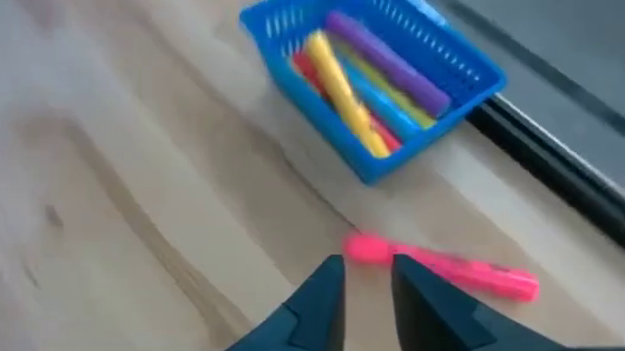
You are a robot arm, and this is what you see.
| L/R offset to the pink marker at (510, 283) | Right 10.0 centimetres |
| fingertips to the pink marker at (510, 283) along approach axis | 12.0 centimetres |
| the yellow marker at (355, 116) camera distance | 27.5 centimetres |
